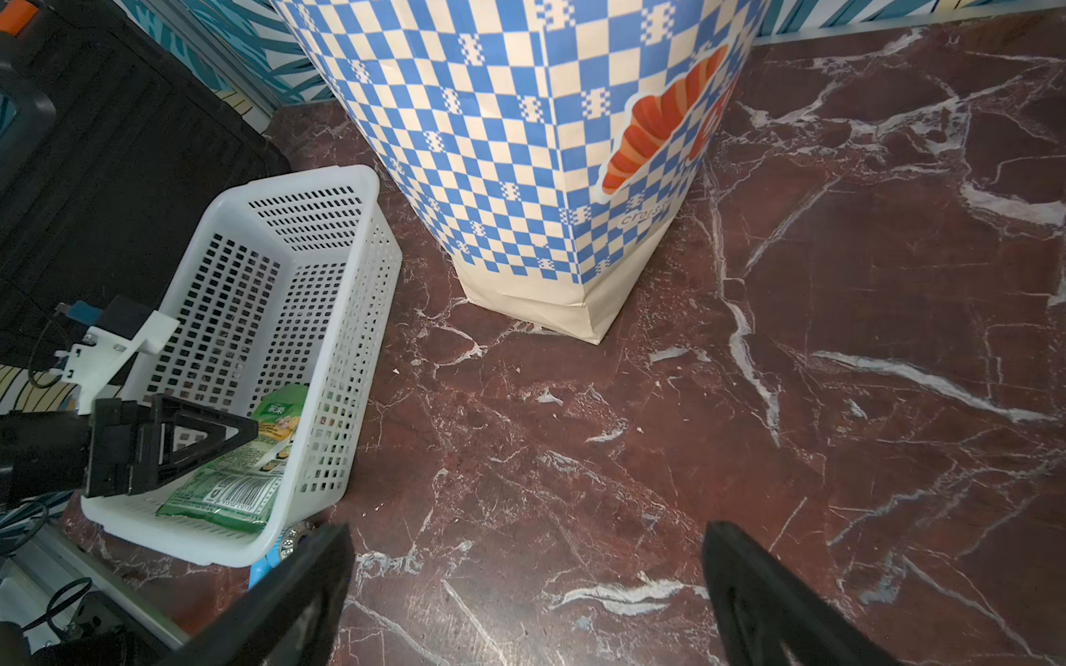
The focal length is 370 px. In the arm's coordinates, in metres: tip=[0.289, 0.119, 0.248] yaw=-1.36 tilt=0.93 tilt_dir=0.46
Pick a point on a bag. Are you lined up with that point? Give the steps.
Bag: pixel (538, 114)
Going straight down, the gripper lands at: (615, 521)
Error right in the picture ≈ 0.001 m
Error up in the picture ≈ 0.157 m
Picture right, in the arm's axes = (cos(yaw), sin(yaw)) = (cos(-1.36), sin(-1.36)) = (0.209, -0.978)
Picture up, in the arm's axes = (-sin(yaw), cos(yaw)) = (0.978, 0.209)
Move = error right × picture right + error up × picture up = 0.001 × (0.209, -0.978) + 0.157 × (0.978, 0.209) = (0.154, 0.032) m
New position = tip + move = (0.289, 0.119) + (0.154, 0.032) = (0.443, 0.151) m
Distance to move = √(0.154² + 0.032²) = 0.157 m
Lined up (within 0.02 m)? 0.157 ≥ 0.02, so no
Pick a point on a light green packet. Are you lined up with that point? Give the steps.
Light green packet: pixel (227, 495)
Going straight down, the gripper lands at: (615, 521)
Error right in the picture ≈ -0.328 m
Error up in the picture ≈ 0.014 m
Picture right, in the arm's axes = (cos(yaw), sin(yaw)) = (cos(-1.36), sin(-1.36)) = (0.209, -0.978)
Picture up, in the arm's axes = (-sin(yaw), cos(yaw)) = (0.978, 0.209)
Move = error right × picture right + error up × picture up = -0.328 × (0.209, -0.978) + 0.014 × (0.978, 0.209) = (-0.055, 0.324) m
New position = tip + move = (0.289, 0.119) + (-0.055, 0.324) = (0.234, 0.443) m
Distance to move = √((-0.055)² + 0.324²) = 0.329 m
Lined up (within 0.02 m)? 0.329 ≥ 0.02, so no
